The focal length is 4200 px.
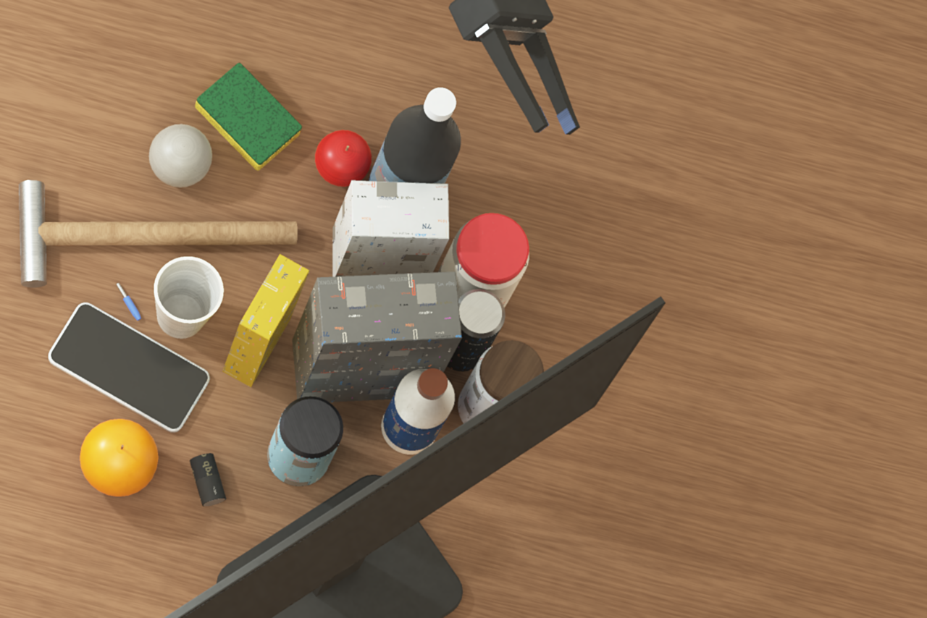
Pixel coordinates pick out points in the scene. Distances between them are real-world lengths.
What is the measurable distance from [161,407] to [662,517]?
1.780ft

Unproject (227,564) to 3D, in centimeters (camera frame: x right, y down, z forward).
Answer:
(-24.4, 26.4, 435.5)

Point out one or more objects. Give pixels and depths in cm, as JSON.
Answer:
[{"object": "jar", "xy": [488, 255], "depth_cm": 435.4}, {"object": "box", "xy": [374, 333], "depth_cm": 422.5}]

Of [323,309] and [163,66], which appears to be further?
[163,66]

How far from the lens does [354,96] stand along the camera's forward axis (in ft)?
14.880

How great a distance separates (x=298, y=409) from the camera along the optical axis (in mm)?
4296

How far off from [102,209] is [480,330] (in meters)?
0.436

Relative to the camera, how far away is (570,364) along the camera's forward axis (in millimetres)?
3945

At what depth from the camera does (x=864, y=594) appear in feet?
14.633

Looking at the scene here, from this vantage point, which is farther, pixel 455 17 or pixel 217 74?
pixel 217 74

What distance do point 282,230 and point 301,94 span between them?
6.57 inches

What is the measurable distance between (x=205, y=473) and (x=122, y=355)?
0.157 metres

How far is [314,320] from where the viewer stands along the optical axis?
4.267m

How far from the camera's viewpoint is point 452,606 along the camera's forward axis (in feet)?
14.359

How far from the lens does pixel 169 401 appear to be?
439.6 cm

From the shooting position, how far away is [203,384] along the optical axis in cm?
440.7

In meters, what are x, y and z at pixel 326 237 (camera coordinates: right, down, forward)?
(-0.146, -0.076, 4.484)

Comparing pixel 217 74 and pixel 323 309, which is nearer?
pixel 323 309
